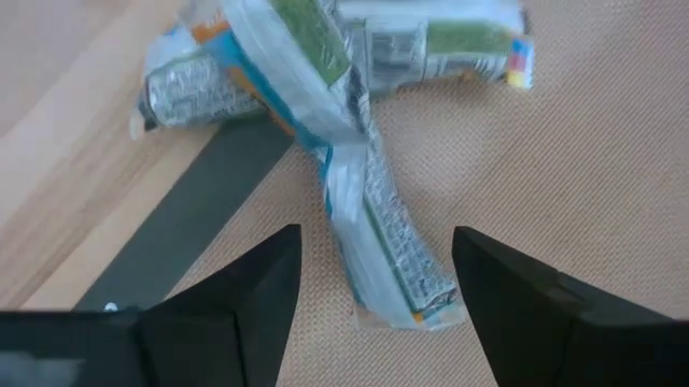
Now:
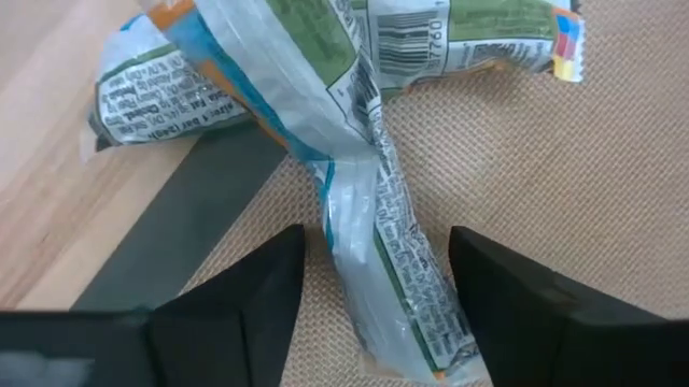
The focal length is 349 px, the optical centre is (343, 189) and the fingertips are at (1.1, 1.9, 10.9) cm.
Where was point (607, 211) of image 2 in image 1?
[557, 194]
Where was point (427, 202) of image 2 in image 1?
[409, 186]
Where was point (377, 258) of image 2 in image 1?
[366, 219]
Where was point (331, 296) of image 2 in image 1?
[327, 259]
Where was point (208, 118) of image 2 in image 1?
[234, 109]
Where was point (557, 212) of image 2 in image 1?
[516, 194]
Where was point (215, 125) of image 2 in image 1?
[238, 115]
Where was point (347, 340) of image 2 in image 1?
[341, 297]
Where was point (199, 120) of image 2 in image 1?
[227, 110]
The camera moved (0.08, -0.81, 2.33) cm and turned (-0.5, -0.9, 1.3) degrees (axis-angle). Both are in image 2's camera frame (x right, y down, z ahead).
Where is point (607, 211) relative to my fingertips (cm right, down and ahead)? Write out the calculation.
In image 1: (557, 194)
Lens distortion: small
With the camera's turn undone = (557, 194) rotated by (0.5, 0.9, -1.3) degrees = (565, 186)
Parallax in x = 565 − 607 = -42 px
Pixels from centre = 565 − 343 = 222 px
Depth = (focal length × move right − pixels from centre × move ahead) / parallax = (349 × 0.08 − 222 × 2.33) / (-42) = (27.92 − 517.26) / (-42) = -489.34 / (-42) = 11.7 cm
Right of the camera = (x − centre x) × depth / focal length = (607 − 343) × 11.7 / 349 = 8.9 cm
Down from the camera = (y − centre y) × depth / focal length = (211 − 189) × 11.7 / 349 = 0.7 cm
Offset = (right, down, depth) − fingertips = (8.9, 0.7, 11.7) − (1.1, 1.9, 10.9) = (7.8, -1.2, 0.8) cm
Between the fingers? no
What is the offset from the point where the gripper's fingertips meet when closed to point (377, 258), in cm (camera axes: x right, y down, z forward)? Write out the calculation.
In image 1: (366, 219)
Lens distortion: small
With the camera's turn undone = (366, 219) rotated by (0.5, 0.9, -1.3) degrees = (372, 215)
Parallax in y = 215 − 258 = -43 px
Pixels from centre = 215 − 189 = 26 px
Depth = (focal length × move down − pixels from centre × move ahead) / parallax = (349 × (-0.81) − 26 × 2.33) / (-43) = (-282.69 − 60.58) / (-43) = -343.27 / (-43) = 8.0 cm
Right of the camera = (x − centre x) × depth / focal length = (377 − 343) × 8.0 / 349 = 0.8 cm
Down from the camera = (y − centre y) × depth / focal length = (258 − 189) × 8.0 / 349 = 1.6 cm
Offset = (right, down, depth) − fingertips = (0.8, 1.6, 8.0) − (1.1, 1.9, 10.9) = (-0.3, -0.3, -2.9) cm
Between the fingers? maybe
